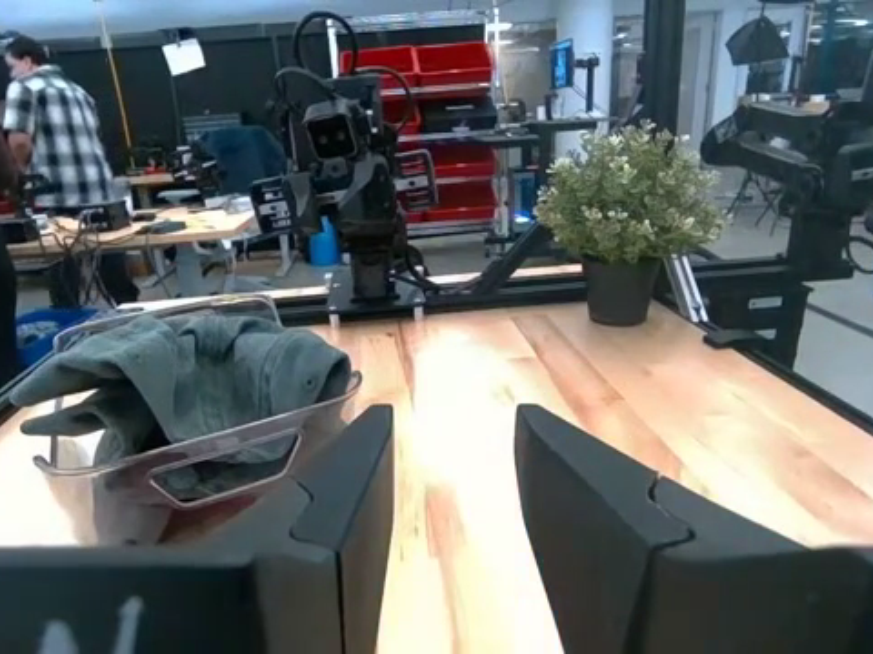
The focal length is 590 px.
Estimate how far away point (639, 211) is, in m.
0.609
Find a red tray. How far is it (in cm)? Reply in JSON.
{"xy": [453, 64], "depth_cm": 398.2}
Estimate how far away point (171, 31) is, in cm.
392.8
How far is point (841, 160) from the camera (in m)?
0.710
